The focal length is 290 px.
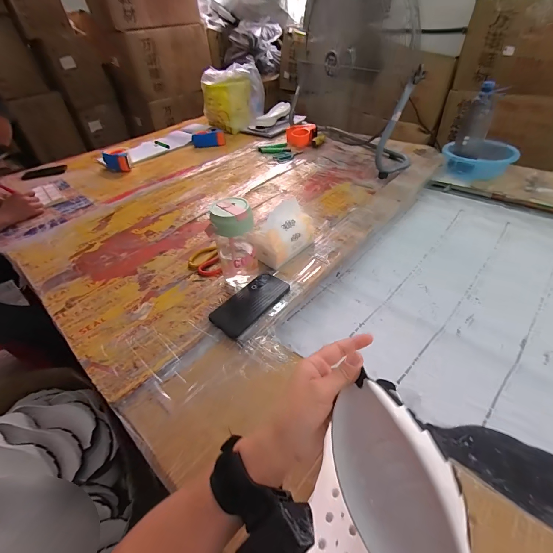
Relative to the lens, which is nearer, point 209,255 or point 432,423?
point 432,423

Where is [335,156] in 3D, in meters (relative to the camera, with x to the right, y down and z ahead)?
(0.235, -0.480, 1.180)

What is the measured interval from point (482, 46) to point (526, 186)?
1.05 meters

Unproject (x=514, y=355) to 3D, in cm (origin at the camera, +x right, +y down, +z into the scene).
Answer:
(43.2, 14.4, 53.3)

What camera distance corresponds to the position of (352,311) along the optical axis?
0.64 m

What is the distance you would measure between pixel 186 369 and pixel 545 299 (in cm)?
74.3

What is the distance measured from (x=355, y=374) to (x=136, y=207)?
928 mm

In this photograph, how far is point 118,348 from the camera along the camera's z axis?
551mm

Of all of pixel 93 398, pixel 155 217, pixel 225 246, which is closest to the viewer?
pixel 225 246

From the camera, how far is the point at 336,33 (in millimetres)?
1037

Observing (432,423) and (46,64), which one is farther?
(46,64)

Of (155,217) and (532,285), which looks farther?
(155,217)

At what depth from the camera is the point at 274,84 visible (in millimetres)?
2340

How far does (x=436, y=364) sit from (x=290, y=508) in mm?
412

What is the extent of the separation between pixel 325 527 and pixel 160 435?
0.26 metres

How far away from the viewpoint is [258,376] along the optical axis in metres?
0.50

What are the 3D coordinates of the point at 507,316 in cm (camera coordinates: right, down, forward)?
(47.1, 8.0, 59.9)

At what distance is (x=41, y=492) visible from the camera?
627mm

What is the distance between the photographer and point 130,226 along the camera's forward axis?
0.88 meters

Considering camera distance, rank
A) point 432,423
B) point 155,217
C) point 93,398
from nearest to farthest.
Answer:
1. point 432,423
2. point 93,398
3. point 155,217

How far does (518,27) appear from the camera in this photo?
1.35 m

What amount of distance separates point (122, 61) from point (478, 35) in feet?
7.11

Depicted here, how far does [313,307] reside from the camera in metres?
0.66
